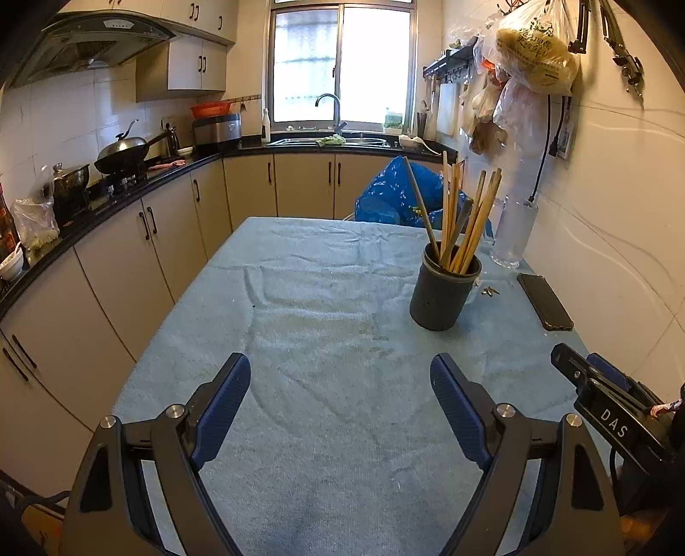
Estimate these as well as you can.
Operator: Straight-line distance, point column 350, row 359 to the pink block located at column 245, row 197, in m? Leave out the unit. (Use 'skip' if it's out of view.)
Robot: skip
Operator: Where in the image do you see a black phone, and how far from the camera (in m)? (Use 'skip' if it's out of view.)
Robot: column 545, row 302, 0.397 meters
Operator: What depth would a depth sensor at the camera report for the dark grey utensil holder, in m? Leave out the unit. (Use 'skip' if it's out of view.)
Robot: 0.314
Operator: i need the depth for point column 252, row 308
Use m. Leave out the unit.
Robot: 0.369
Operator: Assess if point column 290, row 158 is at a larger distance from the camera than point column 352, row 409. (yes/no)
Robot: yes
